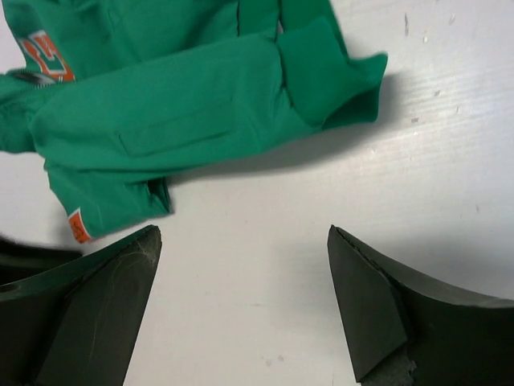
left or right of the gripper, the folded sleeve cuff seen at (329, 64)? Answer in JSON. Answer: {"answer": "right"}
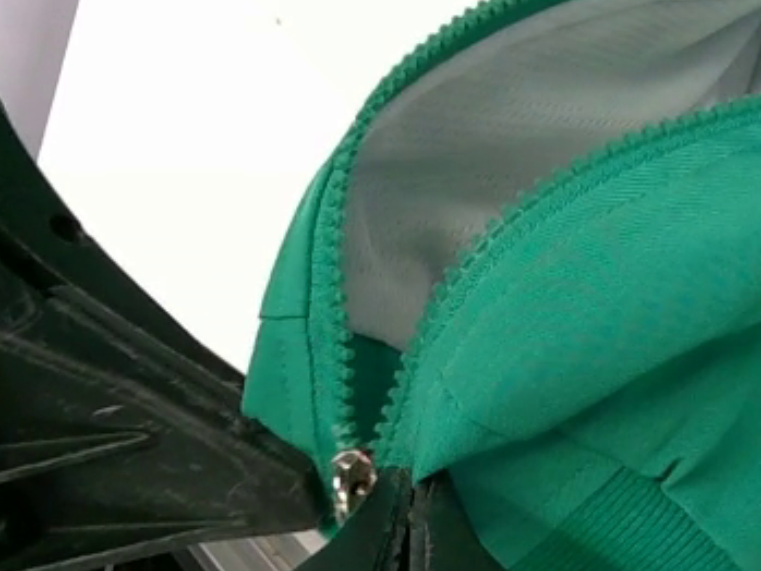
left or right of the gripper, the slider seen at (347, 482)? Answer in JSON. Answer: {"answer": "left"}
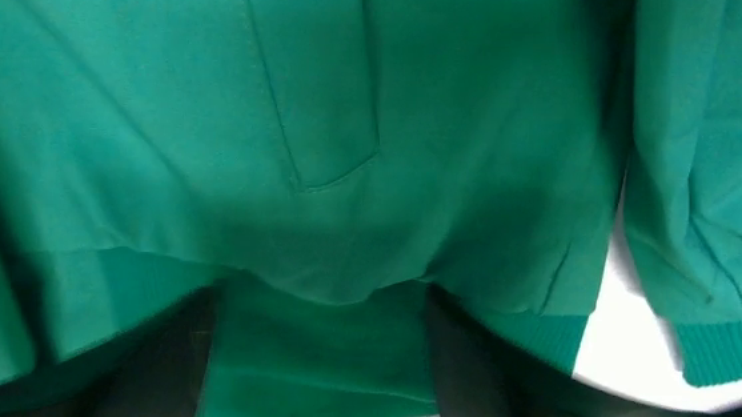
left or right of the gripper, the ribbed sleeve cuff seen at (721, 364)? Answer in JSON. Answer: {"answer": "right"}
